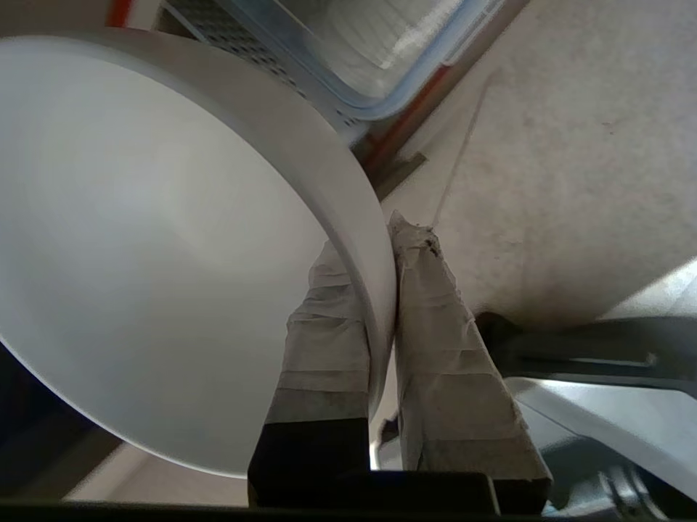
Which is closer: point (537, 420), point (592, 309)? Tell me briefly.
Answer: Closer: point (537, 420)
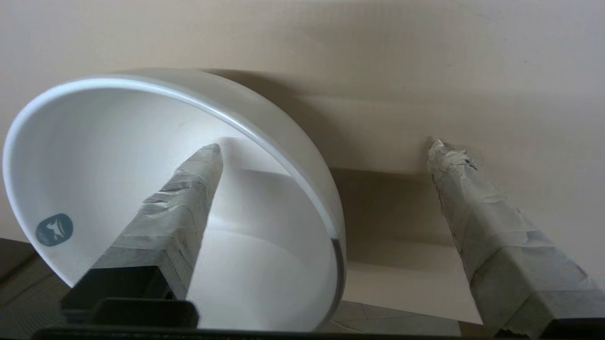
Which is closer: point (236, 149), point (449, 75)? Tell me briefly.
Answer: Closer: point (449, 75)
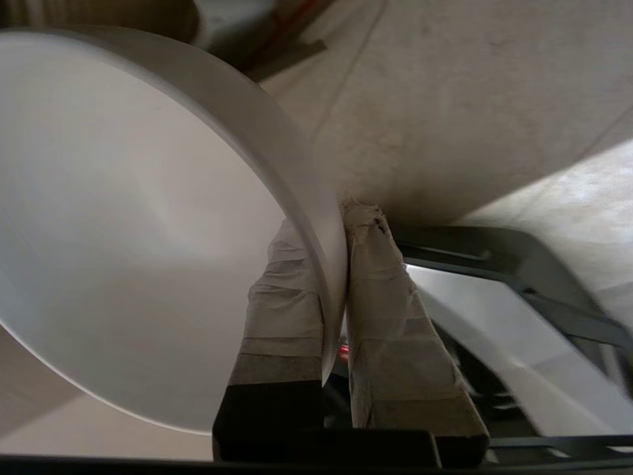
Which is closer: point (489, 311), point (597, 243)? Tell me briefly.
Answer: Closer: point (489, 311)
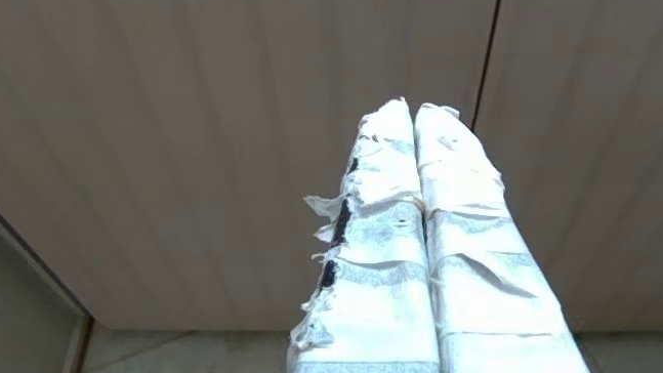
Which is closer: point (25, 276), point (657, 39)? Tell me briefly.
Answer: Closer: point (657, 39)
